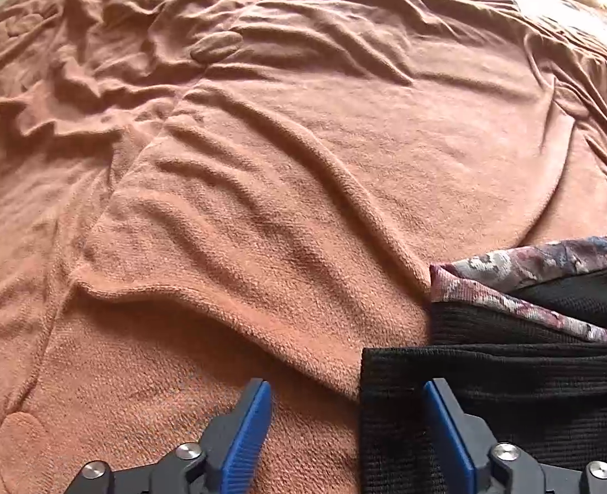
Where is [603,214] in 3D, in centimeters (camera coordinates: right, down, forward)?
(23.0, -3.7, 18.8)

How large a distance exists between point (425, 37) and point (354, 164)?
236 millimetres

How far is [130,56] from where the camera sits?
1.007ft

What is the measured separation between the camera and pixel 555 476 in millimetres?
51

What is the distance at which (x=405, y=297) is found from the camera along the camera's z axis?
150mm

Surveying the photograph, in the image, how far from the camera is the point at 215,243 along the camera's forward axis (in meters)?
0.169

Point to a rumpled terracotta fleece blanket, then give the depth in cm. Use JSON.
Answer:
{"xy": [287, 189], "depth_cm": 19.1}

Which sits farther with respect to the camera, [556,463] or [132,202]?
[132,202]

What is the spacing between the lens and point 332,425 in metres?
0.116

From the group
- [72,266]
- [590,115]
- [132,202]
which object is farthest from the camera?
[590,115]

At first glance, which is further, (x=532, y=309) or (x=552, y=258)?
(x=552, y=258)

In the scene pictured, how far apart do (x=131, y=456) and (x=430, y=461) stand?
12.1 centimetres

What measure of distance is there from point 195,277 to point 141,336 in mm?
39

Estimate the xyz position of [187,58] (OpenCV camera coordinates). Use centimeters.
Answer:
(-12.2, -19.5, 29.6)

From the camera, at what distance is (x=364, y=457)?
0.105 metres

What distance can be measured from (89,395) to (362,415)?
125mm

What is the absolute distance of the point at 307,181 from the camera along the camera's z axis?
194 millimetres

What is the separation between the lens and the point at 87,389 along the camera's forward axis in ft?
0.417
